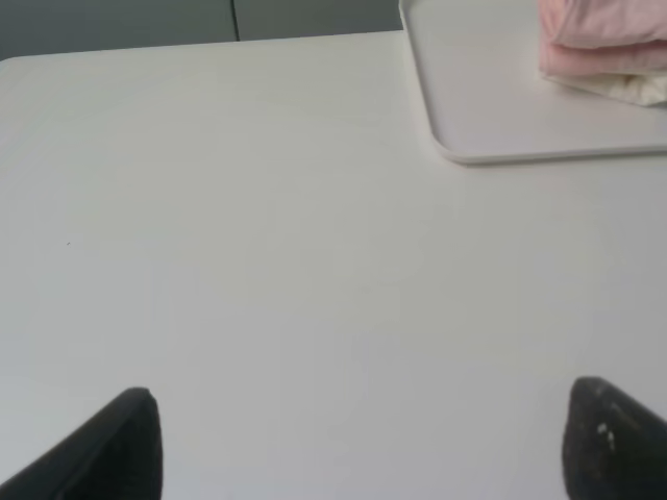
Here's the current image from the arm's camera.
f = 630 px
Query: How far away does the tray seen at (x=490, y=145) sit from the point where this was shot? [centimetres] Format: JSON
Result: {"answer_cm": 57.0}
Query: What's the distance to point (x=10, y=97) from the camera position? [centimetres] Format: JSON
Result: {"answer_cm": 60.9}
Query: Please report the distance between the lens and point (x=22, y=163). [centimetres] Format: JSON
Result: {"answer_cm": 55.4}
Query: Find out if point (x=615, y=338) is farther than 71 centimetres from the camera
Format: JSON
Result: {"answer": false}
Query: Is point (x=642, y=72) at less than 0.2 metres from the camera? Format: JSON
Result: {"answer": false}
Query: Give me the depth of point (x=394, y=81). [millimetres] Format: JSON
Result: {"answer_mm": 634}
